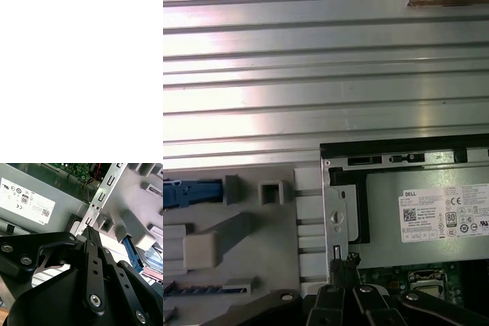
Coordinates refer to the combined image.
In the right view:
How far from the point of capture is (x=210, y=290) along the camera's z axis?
344 mm

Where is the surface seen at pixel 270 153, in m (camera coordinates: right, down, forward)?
(-0.077, -0.014, 0.375)

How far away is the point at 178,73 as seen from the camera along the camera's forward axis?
1.236 ft

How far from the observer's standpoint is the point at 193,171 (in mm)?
367

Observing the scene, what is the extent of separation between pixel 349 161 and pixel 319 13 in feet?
0.907

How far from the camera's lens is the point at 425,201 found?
216 mm

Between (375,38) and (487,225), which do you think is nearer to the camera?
(487,225)

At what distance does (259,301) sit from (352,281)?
5.1 cm

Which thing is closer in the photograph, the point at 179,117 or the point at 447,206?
the point at 447,206

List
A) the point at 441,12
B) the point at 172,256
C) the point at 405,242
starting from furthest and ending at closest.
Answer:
the point at 441,12
the point at 172,256
the point at 405,242

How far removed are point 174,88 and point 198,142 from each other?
8.4 centimetres

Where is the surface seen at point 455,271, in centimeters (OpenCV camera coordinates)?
(17.3, 14.5, 35.4)

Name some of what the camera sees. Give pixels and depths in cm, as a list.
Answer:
- grey power supply [436, 217]: 21.6 cm
- disk [181, 194]: 23.5 cm

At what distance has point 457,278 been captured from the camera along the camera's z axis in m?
0.353

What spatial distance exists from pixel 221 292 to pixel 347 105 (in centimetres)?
29.8

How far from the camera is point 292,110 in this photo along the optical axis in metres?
0.378

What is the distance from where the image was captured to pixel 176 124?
0.374 meters

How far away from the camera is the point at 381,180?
216mm
